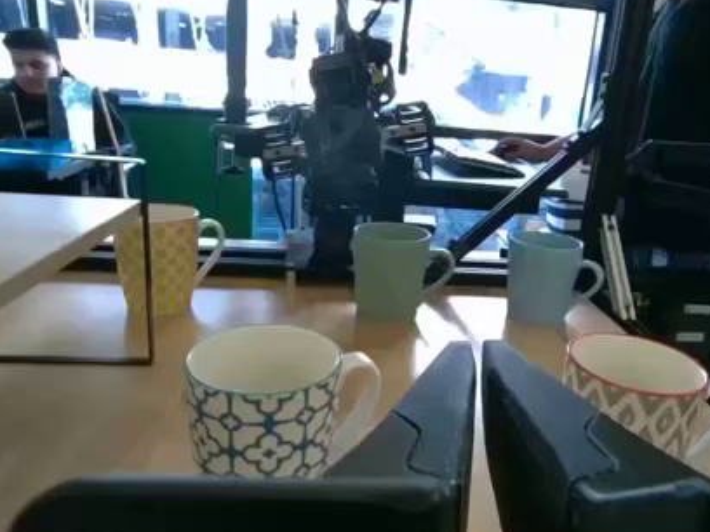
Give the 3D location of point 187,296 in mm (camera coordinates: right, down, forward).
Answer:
(-181, 33, 640)

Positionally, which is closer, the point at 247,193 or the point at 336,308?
the point at 336,308

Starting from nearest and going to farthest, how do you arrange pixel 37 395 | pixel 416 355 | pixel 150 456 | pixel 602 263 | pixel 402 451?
pixel 402 451, pixel 150 456, pixel 37 395, pixel 416 355, pixel 602 263

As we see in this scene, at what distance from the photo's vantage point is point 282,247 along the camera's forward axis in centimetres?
82.5

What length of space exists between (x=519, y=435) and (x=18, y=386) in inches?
19.97

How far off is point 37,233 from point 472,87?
10.219ft

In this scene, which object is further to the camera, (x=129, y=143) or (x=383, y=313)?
(x=129, y=143)

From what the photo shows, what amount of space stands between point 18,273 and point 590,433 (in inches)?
12.34

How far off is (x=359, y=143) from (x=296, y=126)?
0.249 feet

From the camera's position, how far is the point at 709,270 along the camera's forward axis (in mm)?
799

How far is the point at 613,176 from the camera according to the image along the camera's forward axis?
0.719 m

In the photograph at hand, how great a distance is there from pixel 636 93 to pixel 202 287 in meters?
0.596

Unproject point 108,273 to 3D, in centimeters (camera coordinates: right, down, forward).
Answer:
(-30.7, 1.0, 74.9)

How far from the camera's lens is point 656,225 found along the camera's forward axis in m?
0.810

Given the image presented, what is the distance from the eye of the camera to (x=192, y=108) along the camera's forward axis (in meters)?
3.105

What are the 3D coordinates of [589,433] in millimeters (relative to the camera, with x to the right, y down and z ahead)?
(28, 20, 66)

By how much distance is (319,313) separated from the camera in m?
0.659

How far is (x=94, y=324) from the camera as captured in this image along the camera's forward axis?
60.3 cm

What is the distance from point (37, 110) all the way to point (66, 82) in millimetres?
137

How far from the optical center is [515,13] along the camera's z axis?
120.46 inches

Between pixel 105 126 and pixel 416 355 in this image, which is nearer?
pixel 416 355

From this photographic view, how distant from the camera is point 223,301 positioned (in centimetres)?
67.6

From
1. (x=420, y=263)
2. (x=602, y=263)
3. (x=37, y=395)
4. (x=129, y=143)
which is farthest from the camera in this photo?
(x=129, y=143)
